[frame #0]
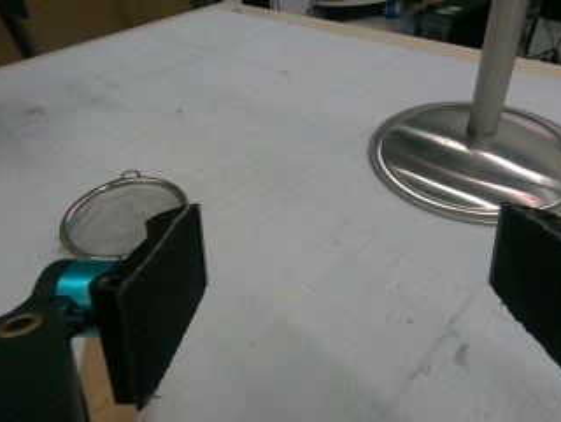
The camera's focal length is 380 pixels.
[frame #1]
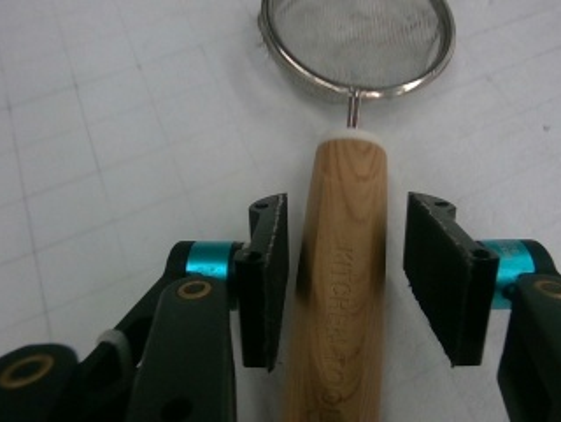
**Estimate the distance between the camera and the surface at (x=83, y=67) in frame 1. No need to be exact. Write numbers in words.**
Fifteen centimetres.

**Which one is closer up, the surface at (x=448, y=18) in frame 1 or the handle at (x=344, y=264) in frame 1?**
The handle at (x=344, y=264) in frame 1.

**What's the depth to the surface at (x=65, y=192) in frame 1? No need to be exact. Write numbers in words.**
Thirteen centimetres.

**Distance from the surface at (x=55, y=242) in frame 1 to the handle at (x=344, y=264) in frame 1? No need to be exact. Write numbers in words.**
Nine centimetres.

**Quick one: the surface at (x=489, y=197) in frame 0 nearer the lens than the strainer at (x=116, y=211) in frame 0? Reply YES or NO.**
YES.

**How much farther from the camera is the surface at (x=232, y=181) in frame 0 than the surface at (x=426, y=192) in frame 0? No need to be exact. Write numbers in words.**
Four centimetres.

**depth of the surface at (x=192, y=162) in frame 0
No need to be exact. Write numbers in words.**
Twenty-nine centimetres.

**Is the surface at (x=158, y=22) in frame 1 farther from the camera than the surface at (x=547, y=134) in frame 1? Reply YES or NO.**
YES.

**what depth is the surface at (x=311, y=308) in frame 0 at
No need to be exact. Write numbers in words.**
Eighteen centimetres.

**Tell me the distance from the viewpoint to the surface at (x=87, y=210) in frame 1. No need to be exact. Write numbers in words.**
Thirteen centimetres.

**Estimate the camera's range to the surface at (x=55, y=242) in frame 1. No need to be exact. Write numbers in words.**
Twelve centimetres.

